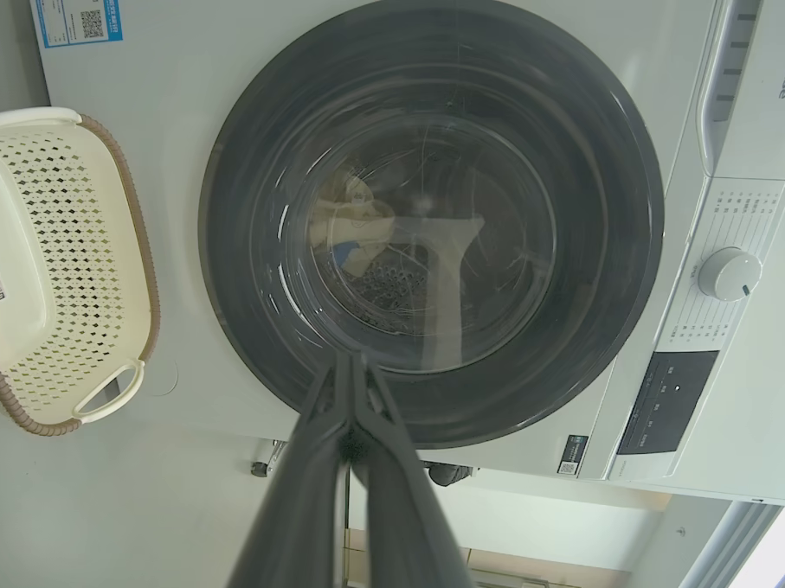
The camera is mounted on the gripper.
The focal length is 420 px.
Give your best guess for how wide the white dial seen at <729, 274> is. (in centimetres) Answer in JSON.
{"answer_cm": 5.5}
